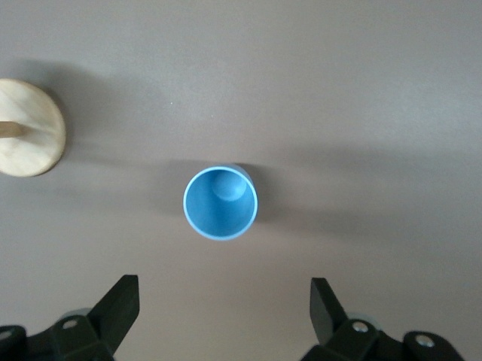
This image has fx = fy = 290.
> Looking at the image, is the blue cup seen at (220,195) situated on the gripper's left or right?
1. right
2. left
2
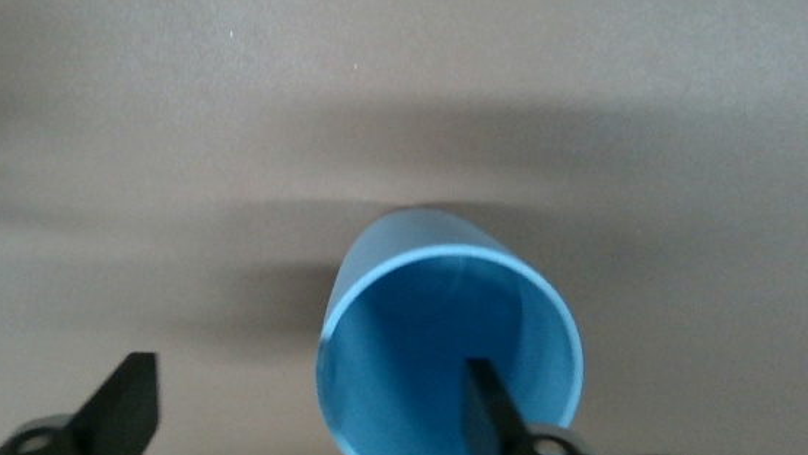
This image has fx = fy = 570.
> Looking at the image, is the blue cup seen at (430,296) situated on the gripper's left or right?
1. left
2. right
2
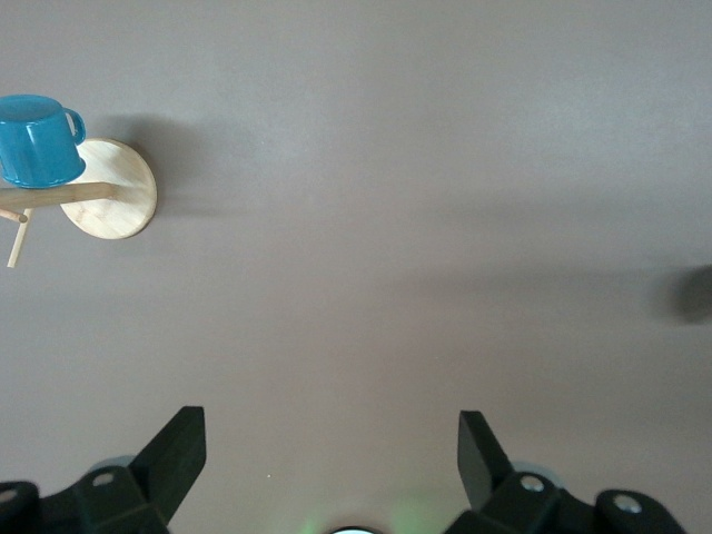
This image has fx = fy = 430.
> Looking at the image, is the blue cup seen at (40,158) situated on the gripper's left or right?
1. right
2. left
2
